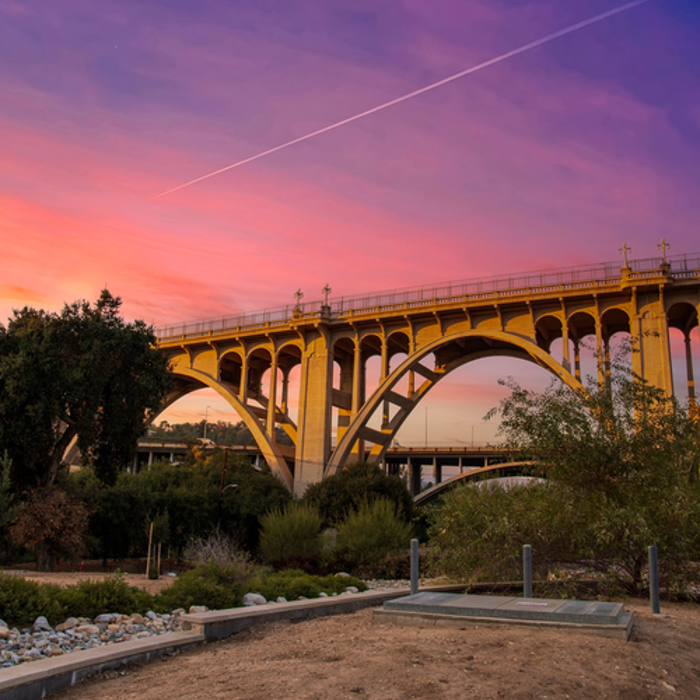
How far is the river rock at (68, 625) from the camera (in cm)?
866.8
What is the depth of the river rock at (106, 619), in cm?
914.8
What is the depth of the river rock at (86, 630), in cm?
846.9
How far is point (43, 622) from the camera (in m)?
8.422
